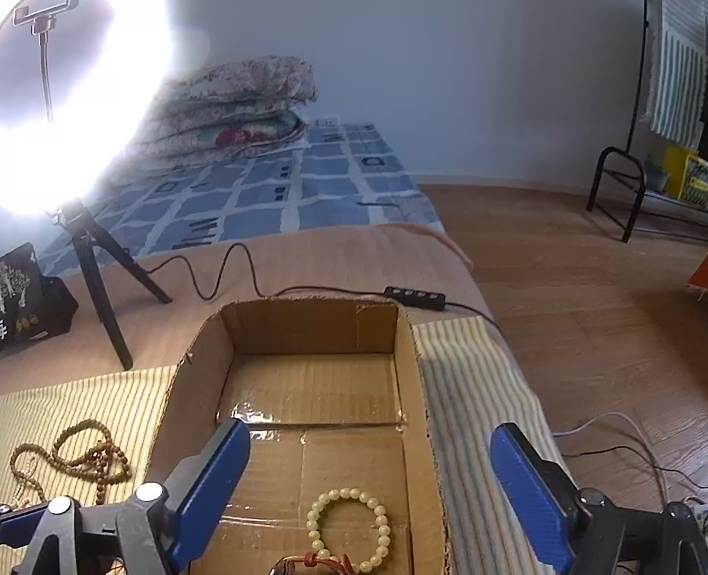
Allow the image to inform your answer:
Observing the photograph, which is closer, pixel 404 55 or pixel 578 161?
pixel 404 55

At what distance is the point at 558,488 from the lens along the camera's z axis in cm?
6.8

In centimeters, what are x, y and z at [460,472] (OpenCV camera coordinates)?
(8.1, 14.0, 23.0)

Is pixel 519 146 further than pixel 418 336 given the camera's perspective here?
Yes

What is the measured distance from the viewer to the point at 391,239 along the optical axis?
515 mm

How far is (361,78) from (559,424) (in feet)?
4.83

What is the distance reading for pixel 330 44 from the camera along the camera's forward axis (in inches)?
48.73

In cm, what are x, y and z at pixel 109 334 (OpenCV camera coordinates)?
(-28.1, 4.5, 32.5)

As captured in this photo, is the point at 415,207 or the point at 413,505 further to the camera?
the point at 415,207

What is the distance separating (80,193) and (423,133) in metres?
1.50

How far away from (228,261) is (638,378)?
964 mm

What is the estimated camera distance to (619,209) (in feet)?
5.00

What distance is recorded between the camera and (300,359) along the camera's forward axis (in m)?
0.32

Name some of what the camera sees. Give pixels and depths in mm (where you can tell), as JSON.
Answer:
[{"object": "brown bead necklace", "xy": [76, 457]}, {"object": "switch", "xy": [415, 297], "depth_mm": 387}, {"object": "black tripod", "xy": [93, 267], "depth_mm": 305}, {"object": "black bag", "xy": [13, 301]}, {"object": "white bead bracelet", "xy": [350, 528]}, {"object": "open cardboard box", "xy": [355, 452], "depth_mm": 244}]

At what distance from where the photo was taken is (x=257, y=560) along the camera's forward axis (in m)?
0.17

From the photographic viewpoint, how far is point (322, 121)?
1451mm

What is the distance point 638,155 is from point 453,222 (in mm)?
1202

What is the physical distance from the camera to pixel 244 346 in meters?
0.32
